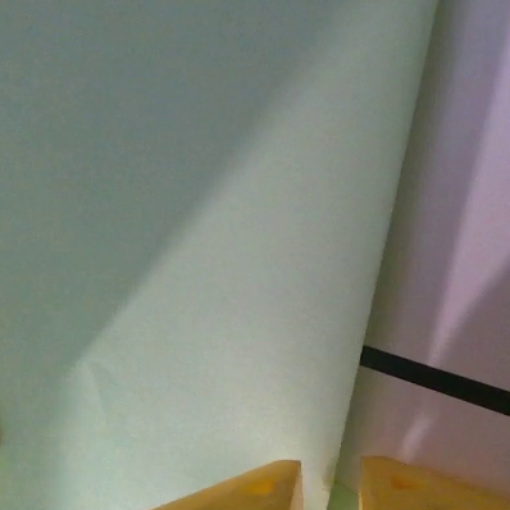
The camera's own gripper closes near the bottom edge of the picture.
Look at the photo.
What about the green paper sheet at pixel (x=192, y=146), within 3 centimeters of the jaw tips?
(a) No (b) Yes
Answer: a
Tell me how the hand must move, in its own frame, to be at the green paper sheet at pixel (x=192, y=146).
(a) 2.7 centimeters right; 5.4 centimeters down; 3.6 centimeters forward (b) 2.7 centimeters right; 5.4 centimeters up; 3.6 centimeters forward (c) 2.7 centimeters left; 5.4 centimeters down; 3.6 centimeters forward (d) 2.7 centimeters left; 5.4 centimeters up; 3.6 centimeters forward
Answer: d
